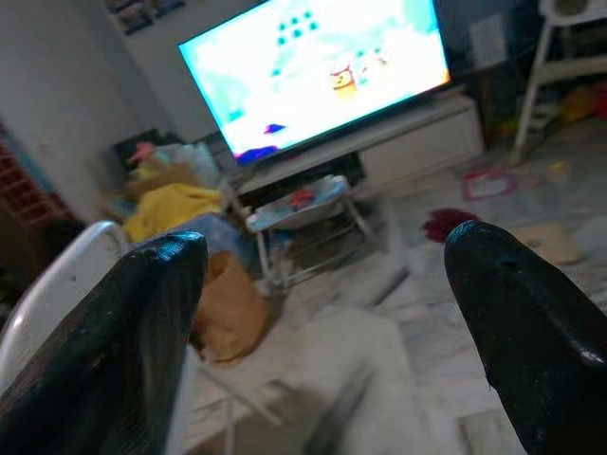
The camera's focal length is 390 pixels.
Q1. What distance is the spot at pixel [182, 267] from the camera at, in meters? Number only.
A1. 0.083

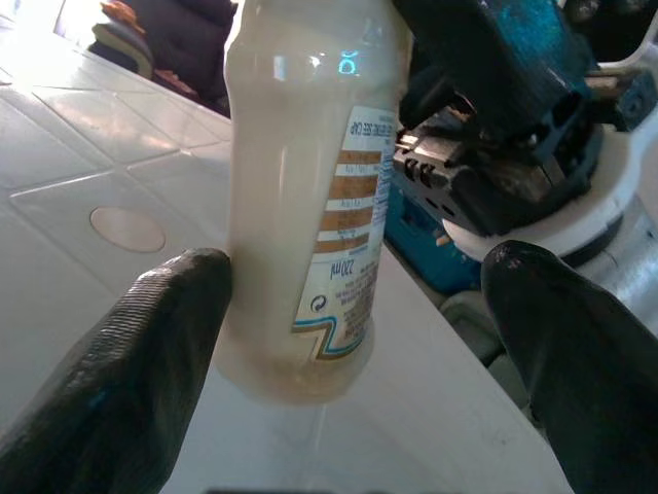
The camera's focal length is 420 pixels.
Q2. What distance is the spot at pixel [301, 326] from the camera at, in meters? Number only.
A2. 0.101

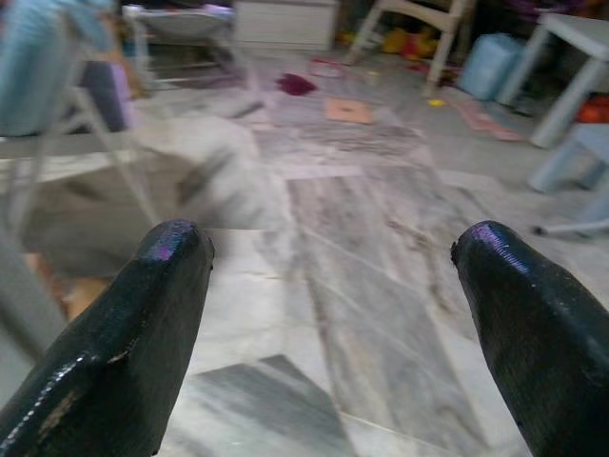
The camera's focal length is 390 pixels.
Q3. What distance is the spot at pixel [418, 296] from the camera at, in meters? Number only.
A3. 1.062

